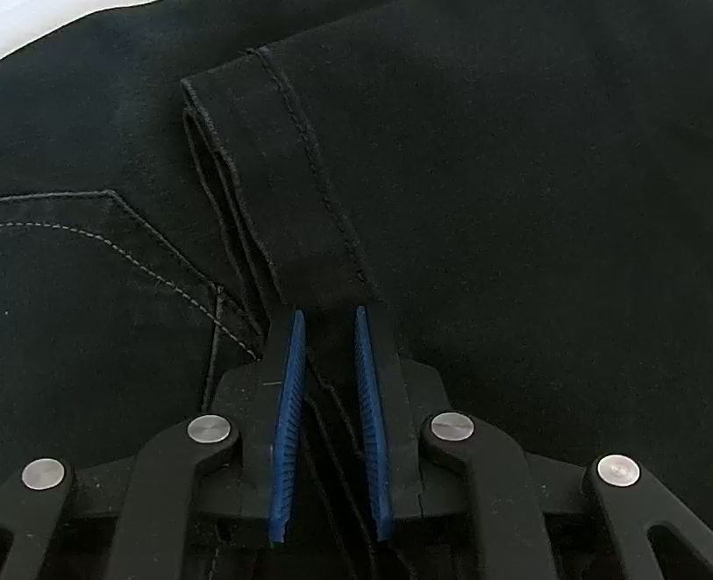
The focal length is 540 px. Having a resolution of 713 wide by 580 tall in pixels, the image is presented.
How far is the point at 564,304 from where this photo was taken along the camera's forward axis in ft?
0.401

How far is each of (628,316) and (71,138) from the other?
16.5 centimetres

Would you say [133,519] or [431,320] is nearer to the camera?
[133,519]

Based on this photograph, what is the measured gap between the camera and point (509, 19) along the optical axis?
0.137 metres

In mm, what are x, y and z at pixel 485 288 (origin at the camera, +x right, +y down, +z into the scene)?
(29, 0, 122)

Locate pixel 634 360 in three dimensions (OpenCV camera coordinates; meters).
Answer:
(0.066, 0.019, 0.119)

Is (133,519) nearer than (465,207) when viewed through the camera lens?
Yes

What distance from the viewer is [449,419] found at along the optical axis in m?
0.081

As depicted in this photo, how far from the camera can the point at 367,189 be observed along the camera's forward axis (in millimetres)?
124

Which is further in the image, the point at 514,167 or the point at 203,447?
the point at 514,167

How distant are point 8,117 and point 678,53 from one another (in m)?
0.221

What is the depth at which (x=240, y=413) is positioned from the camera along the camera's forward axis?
0.084 metres

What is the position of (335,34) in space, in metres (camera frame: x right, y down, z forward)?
(-0.005, -0.068, 0.135)

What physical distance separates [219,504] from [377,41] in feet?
0.384

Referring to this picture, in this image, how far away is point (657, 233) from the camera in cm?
12.7

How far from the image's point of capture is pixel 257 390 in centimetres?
8.9

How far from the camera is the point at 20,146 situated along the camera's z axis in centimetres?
14.8

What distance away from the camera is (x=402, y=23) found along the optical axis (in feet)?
0.446

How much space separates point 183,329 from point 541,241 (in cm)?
8.9

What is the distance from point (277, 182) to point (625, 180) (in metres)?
0.090

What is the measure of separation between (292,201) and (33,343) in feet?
0.266
